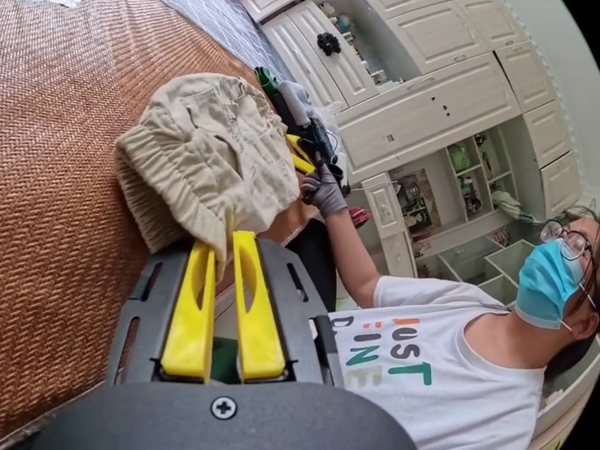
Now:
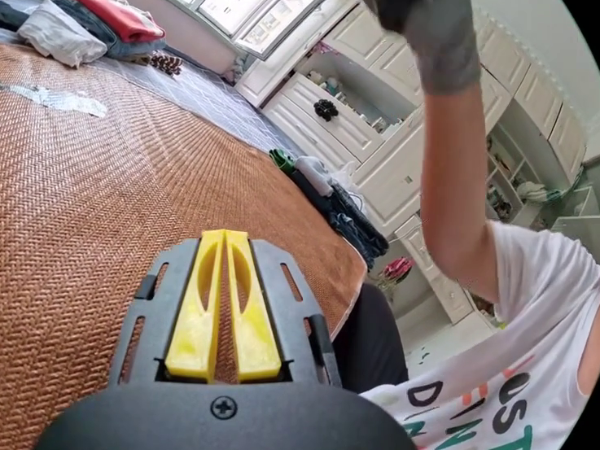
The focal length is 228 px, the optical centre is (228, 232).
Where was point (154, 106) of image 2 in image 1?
[135, 0]
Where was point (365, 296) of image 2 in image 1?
[313, 228]
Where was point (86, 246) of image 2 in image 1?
[27, 128]
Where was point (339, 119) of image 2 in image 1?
[340, 57]
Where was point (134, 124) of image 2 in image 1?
[106, 16]
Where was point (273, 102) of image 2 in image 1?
[275, 21]
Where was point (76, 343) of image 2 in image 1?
[3, 213]
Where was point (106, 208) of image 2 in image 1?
[54, 94]
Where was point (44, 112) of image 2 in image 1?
[13, 4]
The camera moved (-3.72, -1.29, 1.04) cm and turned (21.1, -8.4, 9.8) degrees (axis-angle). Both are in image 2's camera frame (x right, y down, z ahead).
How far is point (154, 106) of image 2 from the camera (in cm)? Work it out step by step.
Match in image 1: (135, 0)
Lens distortion: too large to triangulate
Depth ~ 52.8 cm
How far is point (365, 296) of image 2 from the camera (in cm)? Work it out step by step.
Match in image 1: (313, 228)
Lens distortion: too large to triangulate
Depth ~ 60.8 cm
